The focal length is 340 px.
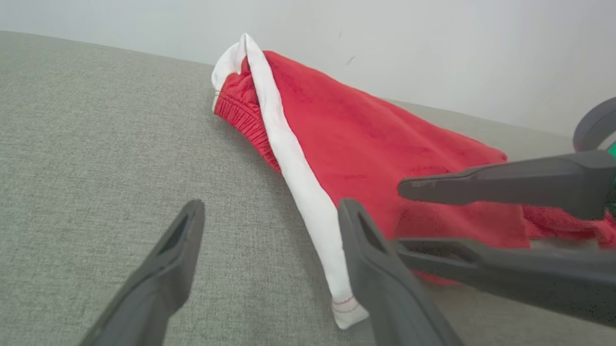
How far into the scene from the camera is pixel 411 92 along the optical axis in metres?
0.681

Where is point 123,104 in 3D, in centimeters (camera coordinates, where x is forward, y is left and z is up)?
(25.7, 15.0, 5.7)

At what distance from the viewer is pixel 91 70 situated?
11.58 inches

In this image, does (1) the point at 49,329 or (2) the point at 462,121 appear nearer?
(1) the point at 49,329

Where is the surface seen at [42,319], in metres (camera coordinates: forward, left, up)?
(0.123, 0.115, -0.063)

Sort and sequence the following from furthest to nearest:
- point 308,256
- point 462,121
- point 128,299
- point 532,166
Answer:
1. point 462,121
2. point 308,256
3. point 532,166
4. point 128,299

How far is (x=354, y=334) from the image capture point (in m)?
0.166

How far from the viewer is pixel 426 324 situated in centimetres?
6.7

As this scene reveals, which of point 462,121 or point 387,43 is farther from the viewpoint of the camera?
point 387,43

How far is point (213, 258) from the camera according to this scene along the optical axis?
0.171m

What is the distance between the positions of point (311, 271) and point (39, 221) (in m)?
0.149

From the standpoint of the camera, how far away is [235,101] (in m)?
0.245

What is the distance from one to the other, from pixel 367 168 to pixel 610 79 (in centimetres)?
81.9

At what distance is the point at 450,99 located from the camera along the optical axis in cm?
70.6

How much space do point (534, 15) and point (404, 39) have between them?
0.794 ft

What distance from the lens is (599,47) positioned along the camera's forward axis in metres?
0.709

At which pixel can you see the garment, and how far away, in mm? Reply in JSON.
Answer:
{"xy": [377, 144], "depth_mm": 258}

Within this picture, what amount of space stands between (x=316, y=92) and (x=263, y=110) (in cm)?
5.5
